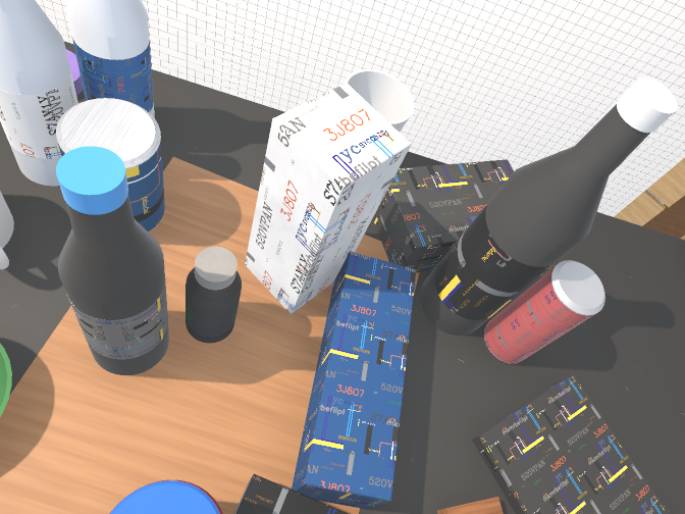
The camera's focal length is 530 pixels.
Tell which is farther away: pixel (x=467, y=135) or pixel (x=1, y=250). Answer: pixel (x=467, y=135)
Let me know the depth of the box at pixel (x=358, y=387). In cm, please. Answer: 42 centimeters
Q: distance between the bottle at pixel (x=538, y=215) and the box at pixel (x=358, y=387)? In cm, please. Answer: 19 centimeters
Measure the straight-line distance from the can at pixel (x=545, y=311) to pixel (x=490, y=424). In cm, please. Answer: 13 centimeters
distance camera the bottle at pixel (x=538, y=215)
In cm, please. Answer: 38 centimeters
Looking at this photo, is the can at pixel (x=545, y=311) or pixel (x=344, y=482) farther from where the picture was taken? Answer: the can at pixel (x=545, y=311)
